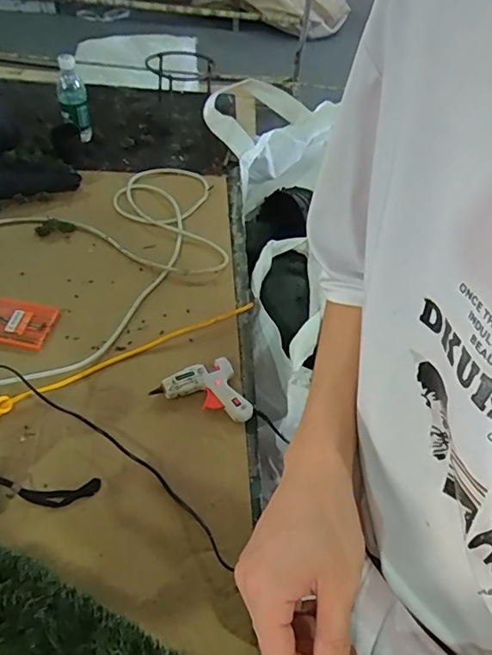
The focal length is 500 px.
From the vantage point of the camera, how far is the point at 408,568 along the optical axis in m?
0.344

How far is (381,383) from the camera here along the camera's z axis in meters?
0.341

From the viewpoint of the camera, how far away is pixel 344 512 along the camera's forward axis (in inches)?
12.78

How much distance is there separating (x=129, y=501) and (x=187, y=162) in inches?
33.03

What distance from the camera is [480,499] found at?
265 millimetres

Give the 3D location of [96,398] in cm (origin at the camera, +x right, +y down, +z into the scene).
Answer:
(-23.5, 11.2, 78.9)

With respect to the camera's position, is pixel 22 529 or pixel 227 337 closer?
pixel 22 529

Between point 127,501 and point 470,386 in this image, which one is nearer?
point 470,386

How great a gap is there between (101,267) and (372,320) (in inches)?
29.96

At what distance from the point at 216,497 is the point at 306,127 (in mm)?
1063

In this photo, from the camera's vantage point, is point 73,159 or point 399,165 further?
point 73,159

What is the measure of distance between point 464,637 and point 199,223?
0.944 meters

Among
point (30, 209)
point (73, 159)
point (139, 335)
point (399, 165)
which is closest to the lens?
point (399, 165)

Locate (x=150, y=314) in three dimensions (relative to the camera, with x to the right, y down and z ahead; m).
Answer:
(-0.173, -0.024, 0.902)

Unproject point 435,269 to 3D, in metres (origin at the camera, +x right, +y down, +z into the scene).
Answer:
(0.103, -0.031, 0.272)

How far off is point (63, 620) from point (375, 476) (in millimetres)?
260

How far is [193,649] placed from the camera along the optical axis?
0.582 meters

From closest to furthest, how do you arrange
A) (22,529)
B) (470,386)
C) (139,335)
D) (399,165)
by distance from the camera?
1. (470,386)
2. (399,165)
3. (22,529)
4. (139,335)

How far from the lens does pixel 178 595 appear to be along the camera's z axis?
2.025ft

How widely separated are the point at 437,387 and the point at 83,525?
542 millimetres

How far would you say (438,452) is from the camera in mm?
323

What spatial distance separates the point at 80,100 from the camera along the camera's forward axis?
1.232 metres

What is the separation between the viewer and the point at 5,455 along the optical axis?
2.364 feet
